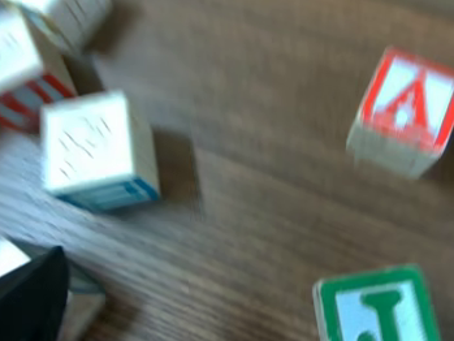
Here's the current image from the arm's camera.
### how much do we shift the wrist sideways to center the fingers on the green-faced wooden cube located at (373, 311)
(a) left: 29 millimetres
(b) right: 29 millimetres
(b) right: 29 millimetres

